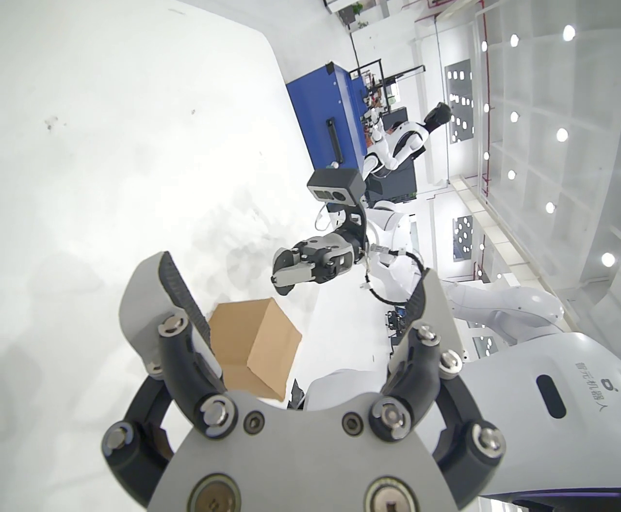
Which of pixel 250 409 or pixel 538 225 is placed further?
pixel 538 225

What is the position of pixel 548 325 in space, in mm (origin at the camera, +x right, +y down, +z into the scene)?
(527, 136, 459)

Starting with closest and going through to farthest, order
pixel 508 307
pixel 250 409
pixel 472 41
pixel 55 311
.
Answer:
pixel 250 409, pixel 55 311, pixel 508 307, pixel 472 41

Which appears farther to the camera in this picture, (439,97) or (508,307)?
(439,97)

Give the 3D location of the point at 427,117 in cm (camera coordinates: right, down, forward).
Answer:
(119.0, -138.5, 214.2)

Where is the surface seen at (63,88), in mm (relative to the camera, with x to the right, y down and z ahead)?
(-189, -137, 163)

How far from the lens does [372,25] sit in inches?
211.50

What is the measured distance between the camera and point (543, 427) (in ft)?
1.01

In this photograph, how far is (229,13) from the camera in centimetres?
161.2

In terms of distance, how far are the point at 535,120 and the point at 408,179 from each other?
2.84 meters

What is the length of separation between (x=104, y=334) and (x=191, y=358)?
0.523 ft

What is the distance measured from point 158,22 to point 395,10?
7.98m

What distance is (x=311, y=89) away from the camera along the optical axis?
665 millimetres

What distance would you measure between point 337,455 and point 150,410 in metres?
0.06

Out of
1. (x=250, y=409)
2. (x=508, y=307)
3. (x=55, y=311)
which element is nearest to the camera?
(x=250, y=409)

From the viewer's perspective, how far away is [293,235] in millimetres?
528

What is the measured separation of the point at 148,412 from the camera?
2.80 inches

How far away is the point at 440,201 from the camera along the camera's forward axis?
6.31 meters

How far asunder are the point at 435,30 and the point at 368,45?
158.1 centimetres

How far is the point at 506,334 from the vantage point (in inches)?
20.39

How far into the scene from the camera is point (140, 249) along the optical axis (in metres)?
0.21

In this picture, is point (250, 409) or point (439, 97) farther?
point (439, 97)
